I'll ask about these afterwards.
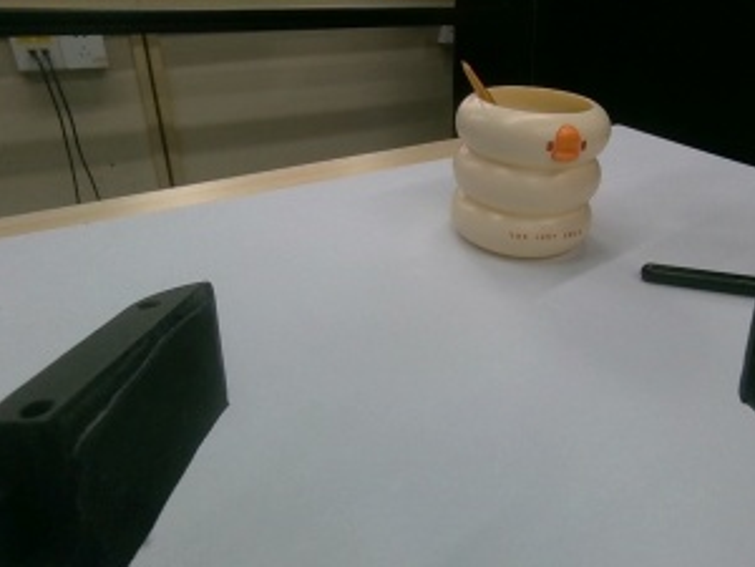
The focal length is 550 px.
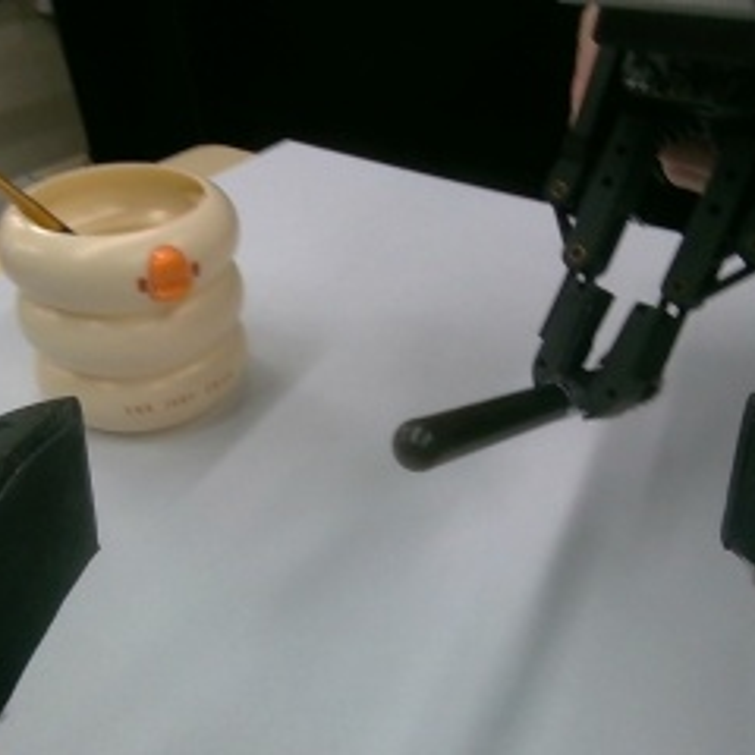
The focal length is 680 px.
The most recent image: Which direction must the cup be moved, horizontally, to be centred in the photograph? right
